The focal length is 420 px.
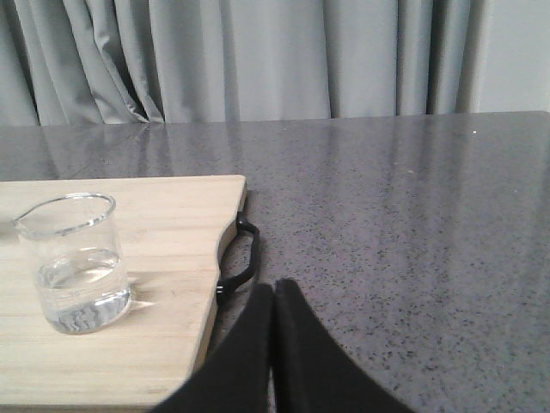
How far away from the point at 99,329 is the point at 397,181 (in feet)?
1.047

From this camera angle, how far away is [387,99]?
707mm

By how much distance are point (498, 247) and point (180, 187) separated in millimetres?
277

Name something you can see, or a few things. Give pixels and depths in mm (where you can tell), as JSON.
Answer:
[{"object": "glass beaker", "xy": [76, 262]}, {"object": "grey stone counter", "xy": [412, 224], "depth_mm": 351}]

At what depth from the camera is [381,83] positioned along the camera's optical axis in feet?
2.296

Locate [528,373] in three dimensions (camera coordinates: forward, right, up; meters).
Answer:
(0.207, 0.122, -0.086)

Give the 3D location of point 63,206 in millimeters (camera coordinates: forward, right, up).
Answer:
(241, -122, -5)

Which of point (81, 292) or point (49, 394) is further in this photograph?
point (81, 292)

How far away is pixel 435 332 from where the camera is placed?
23.5cm

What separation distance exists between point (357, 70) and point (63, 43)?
0.495 meters

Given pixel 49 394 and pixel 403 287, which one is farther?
pixel 403 287

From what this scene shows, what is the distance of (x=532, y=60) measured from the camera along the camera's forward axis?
67.0cm

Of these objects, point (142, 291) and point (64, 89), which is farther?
point (64, 89)

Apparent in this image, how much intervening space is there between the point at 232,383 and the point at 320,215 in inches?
12.21

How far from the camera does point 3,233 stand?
0.337 metres

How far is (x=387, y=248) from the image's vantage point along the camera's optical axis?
318mm

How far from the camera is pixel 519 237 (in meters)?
0.325

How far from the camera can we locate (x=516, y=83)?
68.5cm
